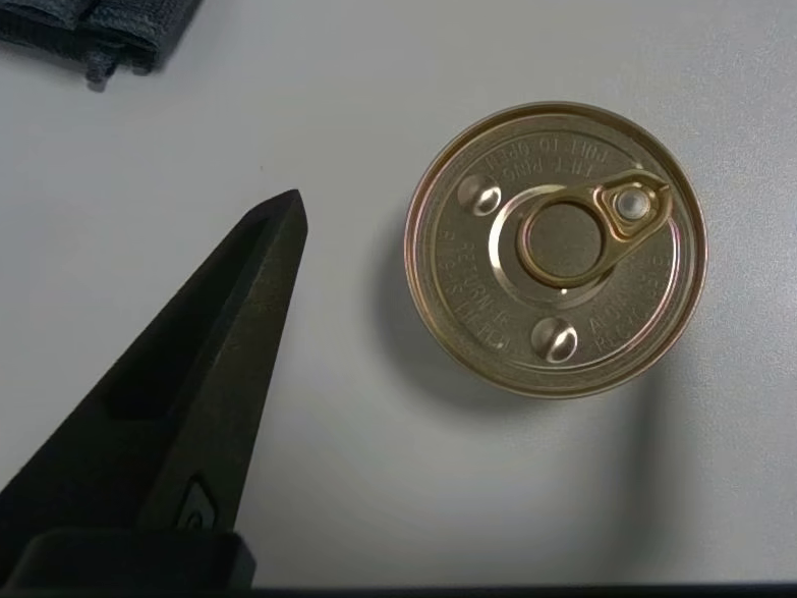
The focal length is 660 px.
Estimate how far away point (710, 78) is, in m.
0.21
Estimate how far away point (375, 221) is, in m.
0.21
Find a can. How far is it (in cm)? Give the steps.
Location: (554, 239)
Endpoints: (450, 143), (661, 355)
Apparent size = √((661 − 450)² + (355 − 143)²) = 299 px
True size ≈ 6.8 cm
Depth = focal length × true size / apparent size = 660 × 6.8 / 299 = 15.0 cm
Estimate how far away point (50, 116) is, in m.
0.23
